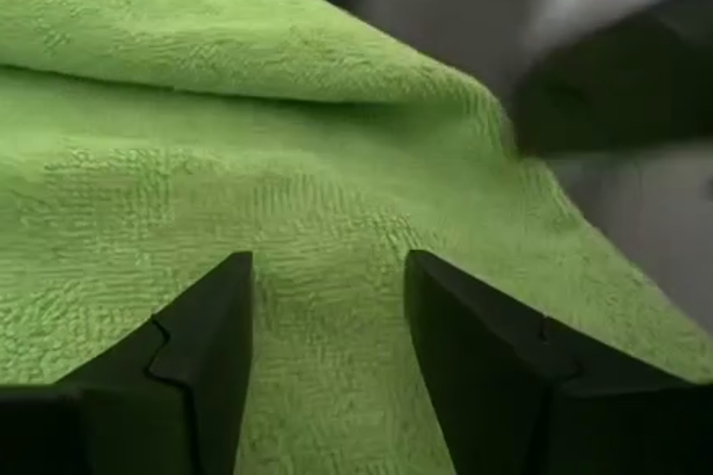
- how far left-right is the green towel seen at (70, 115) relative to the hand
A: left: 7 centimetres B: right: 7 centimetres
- A
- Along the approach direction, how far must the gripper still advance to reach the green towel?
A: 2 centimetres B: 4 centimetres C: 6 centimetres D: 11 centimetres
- B
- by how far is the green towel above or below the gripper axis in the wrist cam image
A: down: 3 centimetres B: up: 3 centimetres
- B
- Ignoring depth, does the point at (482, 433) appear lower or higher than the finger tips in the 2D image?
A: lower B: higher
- A
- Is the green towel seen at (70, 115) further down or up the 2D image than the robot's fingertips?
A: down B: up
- B
